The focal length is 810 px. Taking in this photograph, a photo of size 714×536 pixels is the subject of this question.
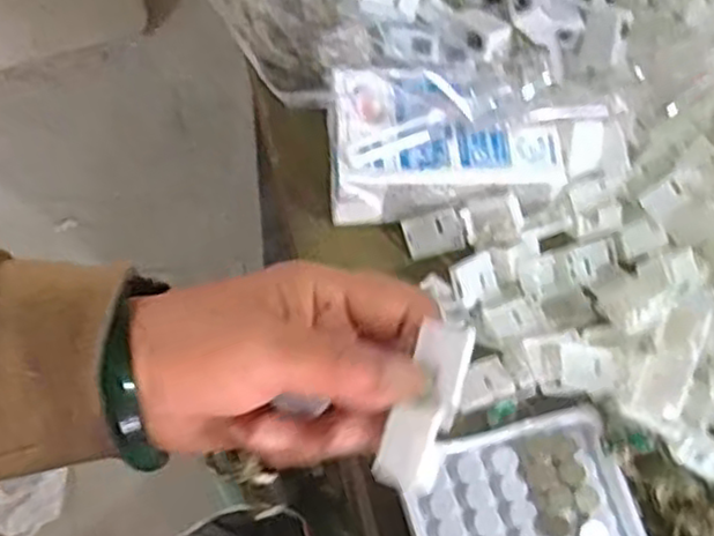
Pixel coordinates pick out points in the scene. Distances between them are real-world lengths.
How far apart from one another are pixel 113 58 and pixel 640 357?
110.7cm

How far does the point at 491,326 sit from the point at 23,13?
1058 millimetres

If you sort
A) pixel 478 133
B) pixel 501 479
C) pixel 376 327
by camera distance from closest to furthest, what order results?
pixel 376 327, pixel 501 479, pixel 478 133

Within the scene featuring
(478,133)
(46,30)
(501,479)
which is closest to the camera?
(501,479)

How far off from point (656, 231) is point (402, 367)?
0.190 meters

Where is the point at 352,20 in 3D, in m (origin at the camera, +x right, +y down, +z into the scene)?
(-0.002, -0.117, 0.395)

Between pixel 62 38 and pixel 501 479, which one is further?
pixel 62 38

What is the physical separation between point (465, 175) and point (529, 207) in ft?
0.137

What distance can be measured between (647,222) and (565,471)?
0.436ft

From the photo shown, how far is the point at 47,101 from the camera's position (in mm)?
1265

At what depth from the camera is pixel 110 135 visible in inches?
50.63

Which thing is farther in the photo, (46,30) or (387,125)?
(46,30)

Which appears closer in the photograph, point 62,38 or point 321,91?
point 321,91

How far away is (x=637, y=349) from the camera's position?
358 mm

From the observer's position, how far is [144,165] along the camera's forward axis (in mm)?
1307

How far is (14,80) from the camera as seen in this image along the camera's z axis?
4.120ft

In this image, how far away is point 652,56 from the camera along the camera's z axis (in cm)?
41.3

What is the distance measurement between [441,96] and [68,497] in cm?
84.2

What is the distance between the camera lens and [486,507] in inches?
13.34

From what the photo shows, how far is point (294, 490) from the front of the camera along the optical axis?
3.191 ft

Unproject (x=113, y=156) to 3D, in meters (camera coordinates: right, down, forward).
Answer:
(-0.391, -0.178, 1.296)

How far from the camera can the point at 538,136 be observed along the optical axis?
386mm

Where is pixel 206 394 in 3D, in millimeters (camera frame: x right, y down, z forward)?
(-51, 43, 268)
